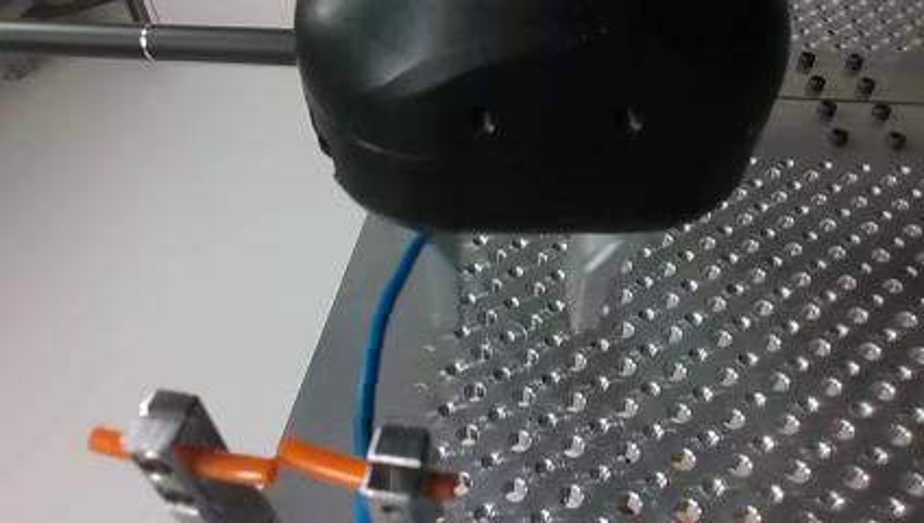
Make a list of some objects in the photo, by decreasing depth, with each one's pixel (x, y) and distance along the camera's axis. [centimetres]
black rod: [192, 44], 56.3 cm
black screw: [824, 110], 39.5 cm
black screw: [896, 140], 37.1 cm

